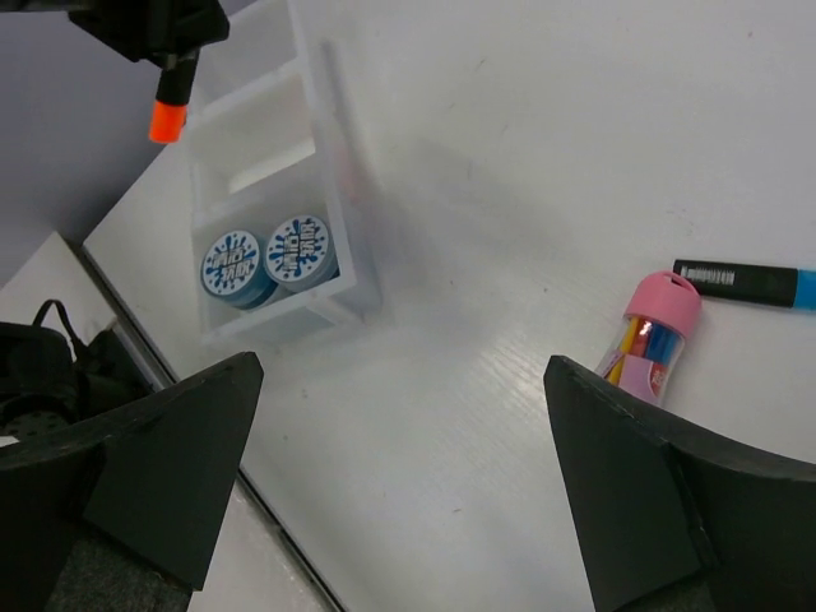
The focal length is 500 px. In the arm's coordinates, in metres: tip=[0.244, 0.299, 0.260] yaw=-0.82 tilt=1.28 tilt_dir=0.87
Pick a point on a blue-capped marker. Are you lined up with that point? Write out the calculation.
Blue-capped marker: at (752, 281)
Spot straight below the gripper: (534, 449)
Error right in the picture: about 0.156 m
Error up in the picture: about 0.102 m
Picture right, in the arm's axes = (cos(yaw), sin(yaw)) = (cos(-0.82), sin(-0.82)) = (0.682, -0.731)
Picture up, in the arm's axes = (-sin(yaw), cos(yaw)) = (0.731, 0.682)
Move = error right * picture right + error up * picture up = 0.156 * (0.682, -0.731) + 0.102 * (0.731, 0.682) = (0.181, -0.044) m
New position = tip + move = (0.244, 0.299) + (0.181, -0.044) = (0.425, 0.255) m
Length of the move = sqrt(0.181^2 + (-0.044)^2) = 0.186 m
Lined up (within 0.02 m)? 0.186 >= 0.02, so no
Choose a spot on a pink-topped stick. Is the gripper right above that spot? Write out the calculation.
Pink-topped stick: at (655, 332)
Spot straight below the gripper: (534, 449)
Error right in the picture: about 0.089 m
Error up in the picture: about 0.066 m
Picture right, in the arm's axes = (cos(yaw), sin(yaw)) = (cos(-0.82), sin(-0.82)) = (0.682, -0.731)
Picture up, in the arm's axes = (-sin(yaw), cos(yaw)) = (0.731, 0.682)
Move = error right * picture right + error up * picture up = 0.089 * (0.682, -0.731) + 0.066 * (0.731, 0.682) = (0.109, -0.020) m
New position = tip + move = (0.244, 0.299) + (0.109, -0.020) = (0.353, 0.279) m
Length of the move = sqrt(0.109^2 + (-0.020)^2) = 0.111 m
Lined up (within 0.02 m)? 0.111 >= 0.02, so no
